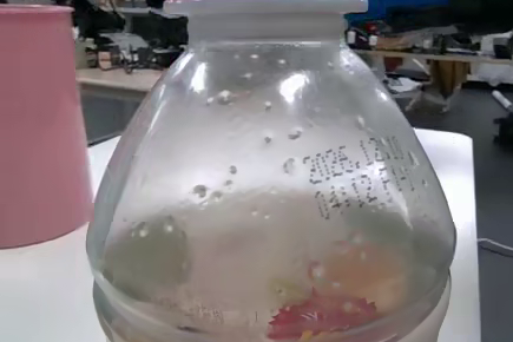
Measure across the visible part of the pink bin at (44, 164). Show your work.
True span ~ 22.6 cm
Edges: (45, 6), (45, 239)
Apparent span = 239 - 6 = 233 px
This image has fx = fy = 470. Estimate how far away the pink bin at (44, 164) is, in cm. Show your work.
Distance = focal length * true span / apparent span = 470 * 22.6 / 233 = 45.6 cm
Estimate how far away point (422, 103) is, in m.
5.065
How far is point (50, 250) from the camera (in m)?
0.462
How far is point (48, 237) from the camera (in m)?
0.480
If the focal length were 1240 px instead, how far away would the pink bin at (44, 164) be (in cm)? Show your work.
Distance = focal length * true span / apparent span = 1240 * 22.6 / 233 = 120.3 cm
